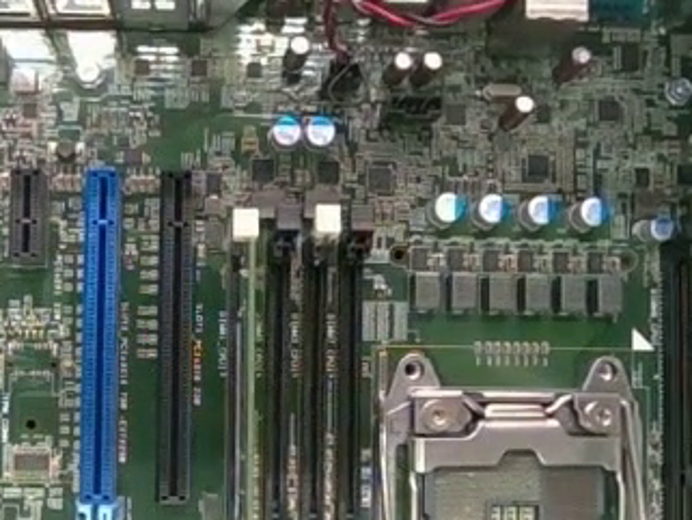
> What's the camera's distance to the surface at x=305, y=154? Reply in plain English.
About 250 mm from the camera.
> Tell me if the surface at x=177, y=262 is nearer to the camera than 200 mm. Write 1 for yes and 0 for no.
0
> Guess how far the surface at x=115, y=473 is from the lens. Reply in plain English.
It's 225 mm away.
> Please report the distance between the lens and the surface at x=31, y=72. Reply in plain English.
About 238 mm from the camera.
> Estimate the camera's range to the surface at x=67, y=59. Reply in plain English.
Close to 242 mm.
